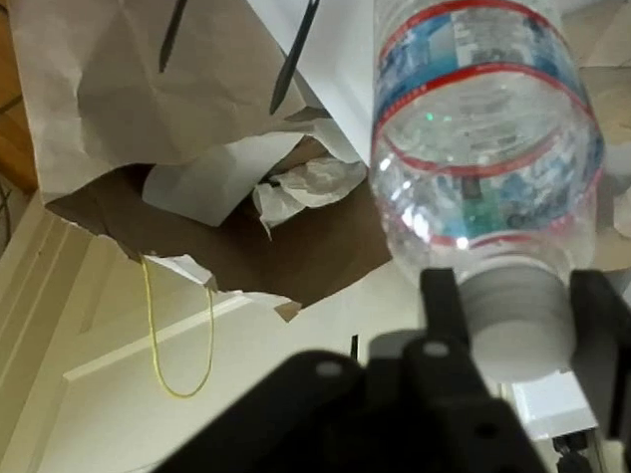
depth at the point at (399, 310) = 80.6 centimeters
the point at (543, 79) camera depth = 18.3 centimeters
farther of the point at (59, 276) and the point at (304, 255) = the point at (59, 276)
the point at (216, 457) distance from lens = 9.9 centimeters
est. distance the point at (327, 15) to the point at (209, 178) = 36.9 centimeters
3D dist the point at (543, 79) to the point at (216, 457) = 13.0 centimeters
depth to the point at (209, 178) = 74.8 centimeters
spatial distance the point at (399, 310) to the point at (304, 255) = 12.3 centimeters
